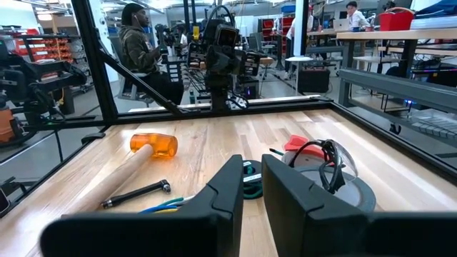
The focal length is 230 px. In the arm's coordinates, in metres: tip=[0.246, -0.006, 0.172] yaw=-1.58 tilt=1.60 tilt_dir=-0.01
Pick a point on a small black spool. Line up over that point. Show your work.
Small black spool: at (253, 190)
Spot straight below the gripper: below the picture
Error right in the picture ≈ 0.022 m
Error up in the picture ≈ 0.224 m
Picture right, in the arm's axes = (cos(yaw), sin(yaw)) = (cos(-1.58), sin(-1.58)) = (-0.009, -1.000)
Picture up, in the arm's axes = (-sin(yaw), cos(yaw)) = (1.000, -0.009)
Move = error right × picture right + error up × picture up = 0.022 × (-0.009, -1.000) + 0.224 × (1.000, -0.009) = (0.224, -0.024) m
Target = tip + move = (0.246, -0.006) + (0.224, -0.024) = (0.470, -0.030) m
Distance to move = √(0.224² + (-0.024)²) = 0.225 m
Lined up already (within 0.02 m)? 0.225 ≥ 0.02, so no
